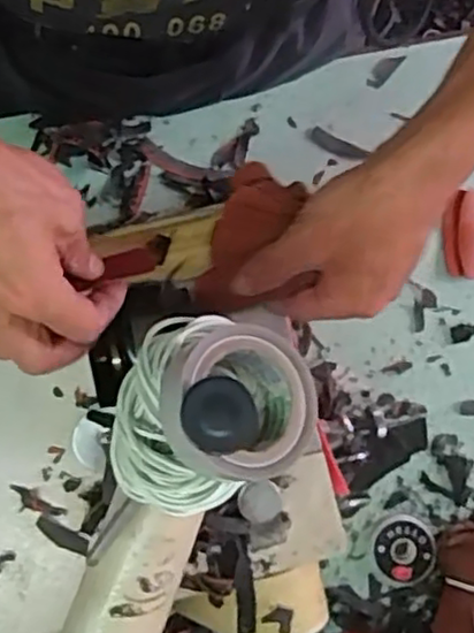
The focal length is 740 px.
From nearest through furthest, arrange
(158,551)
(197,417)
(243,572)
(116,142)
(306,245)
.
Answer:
1. (197,417)
2. (158,551)
3. (306,245)
4. (243,572)
5. (116,142)

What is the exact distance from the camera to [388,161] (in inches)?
14.41

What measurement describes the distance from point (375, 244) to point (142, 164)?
0.260 metres

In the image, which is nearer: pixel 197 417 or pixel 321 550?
pixel 197 417

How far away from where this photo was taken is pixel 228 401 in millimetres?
227

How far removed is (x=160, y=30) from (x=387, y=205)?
0.511ft

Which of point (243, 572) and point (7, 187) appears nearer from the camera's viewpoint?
point (7, 187)

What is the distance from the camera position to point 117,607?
31.8 centimetres

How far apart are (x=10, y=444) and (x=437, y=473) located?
336mm

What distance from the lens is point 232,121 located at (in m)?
0.587

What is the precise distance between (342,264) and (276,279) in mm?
41

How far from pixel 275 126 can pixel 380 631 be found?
15.60 inches

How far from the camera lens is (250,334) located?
24.9 cm

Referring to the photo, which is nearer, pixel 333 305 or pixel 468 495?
pixel 333 305

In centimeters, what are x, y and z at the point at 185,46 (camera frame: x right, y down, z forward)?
(-2.9, -15.7, 41.5)

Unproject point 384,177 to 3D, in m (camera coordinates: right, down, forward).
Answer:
(0.073, -0.069, 0.368)

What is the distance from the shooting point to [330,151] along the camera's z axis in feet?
1.955

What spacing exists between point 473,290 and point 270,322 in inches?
8.78

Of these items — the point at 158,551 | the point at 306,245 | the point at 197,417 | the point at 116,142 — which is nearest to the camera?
the point at 197,417

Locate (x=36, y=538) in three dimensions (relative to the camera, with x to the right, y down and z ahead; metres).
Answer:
(-0.115, 0.125, 0.424)

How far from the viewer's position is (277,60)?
0.510m

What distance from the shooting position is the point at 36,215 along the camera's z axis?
1.086ft

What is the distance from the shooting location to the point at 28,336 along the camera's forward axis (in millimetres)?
370
